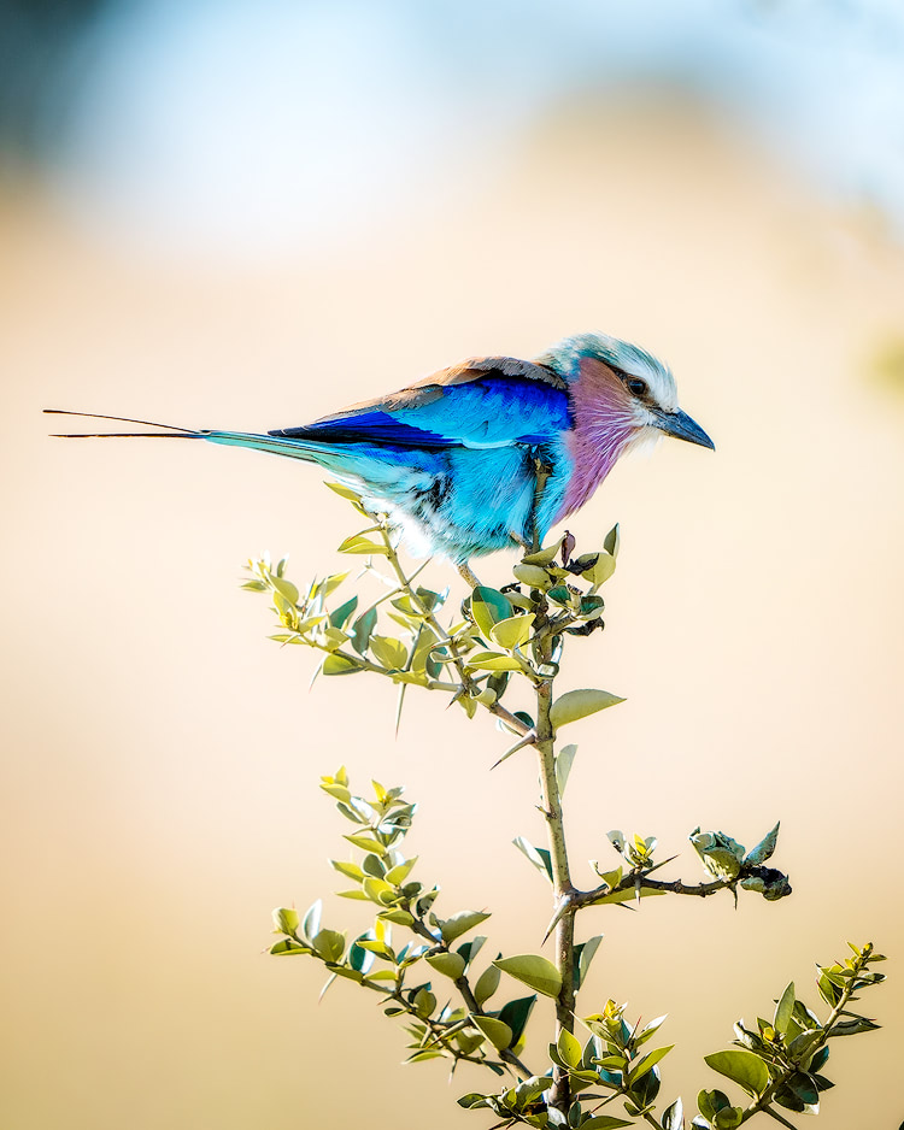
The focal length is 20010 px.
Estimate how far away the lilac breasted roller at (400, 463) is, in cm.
913.3
